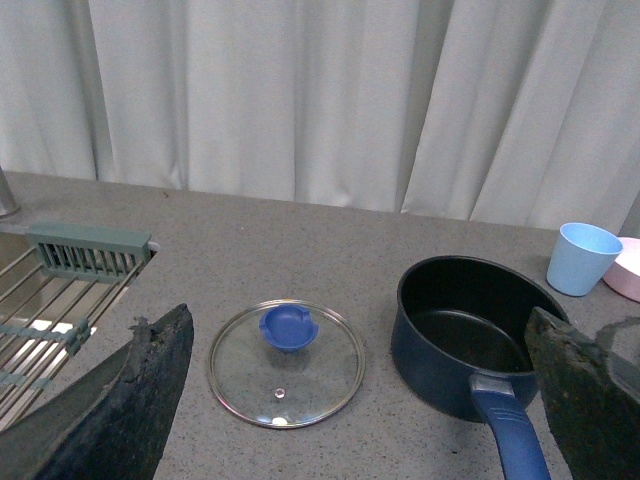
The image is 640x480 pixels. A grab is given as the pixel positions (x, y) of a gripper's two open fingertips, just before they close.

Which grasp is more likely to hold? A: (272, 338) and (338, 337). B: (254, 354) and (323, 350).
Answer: B

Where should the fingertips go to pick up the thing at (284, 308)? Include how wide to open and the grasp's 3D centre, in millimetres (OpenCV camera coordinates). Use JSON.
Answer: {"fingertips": [[250, 345], [326, 346]], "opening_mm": 80, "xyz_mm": [-33, 104, 419]}

